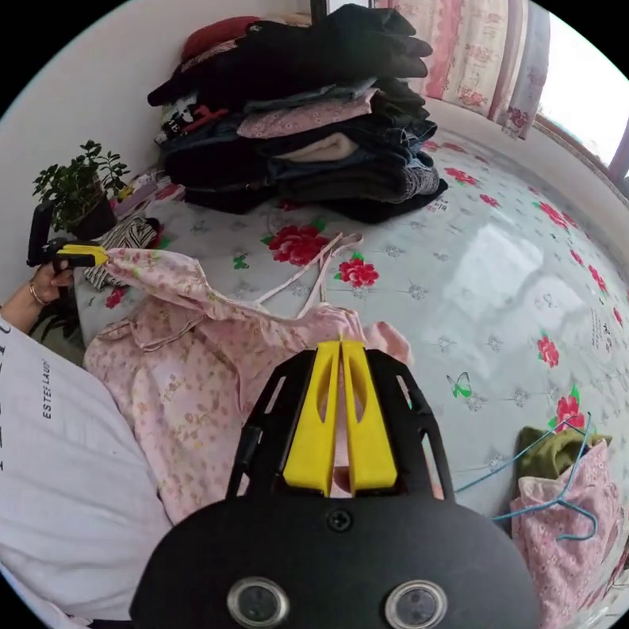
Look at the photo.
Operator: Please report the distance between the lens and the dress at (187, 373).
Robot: 0.354 metres
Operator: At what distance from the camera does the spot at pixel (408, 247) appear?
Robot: 0.480 metres
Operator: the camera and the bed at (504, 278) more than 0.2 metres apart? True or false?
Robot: true
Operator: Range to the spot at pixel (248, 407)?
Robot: 0.310 metres
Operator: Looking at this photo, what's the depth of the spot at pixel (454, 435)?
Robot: 0.270 metres
